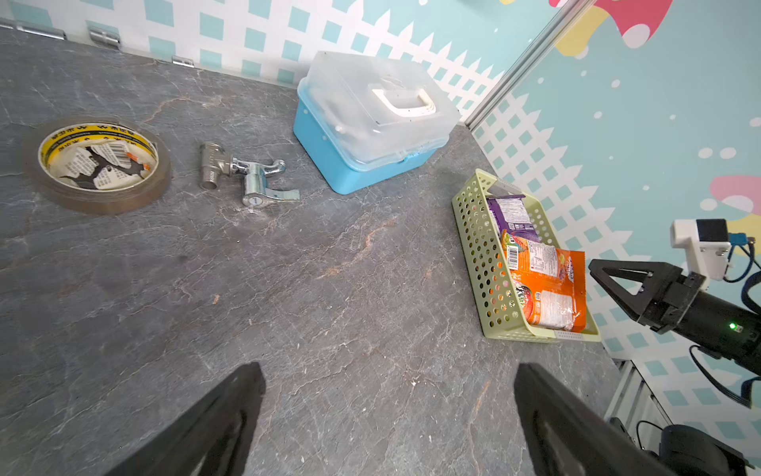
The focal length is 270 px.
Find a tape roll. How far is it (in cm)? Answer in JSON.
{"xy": [96, 164], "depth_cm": 25.7}
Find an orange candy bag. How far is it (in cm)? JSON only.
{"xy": [548, 275], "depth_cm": 44.0}
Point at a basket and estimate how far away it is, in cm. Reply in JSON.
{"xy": [500, 313], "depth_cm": 40.1}
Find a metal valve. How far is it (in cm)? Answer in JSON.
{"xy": [218, 162], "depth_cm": 31.5}
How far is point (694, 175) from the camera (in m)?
0.526
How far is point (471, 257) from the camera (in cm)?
48.0
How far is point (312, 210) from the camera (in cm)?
37.7
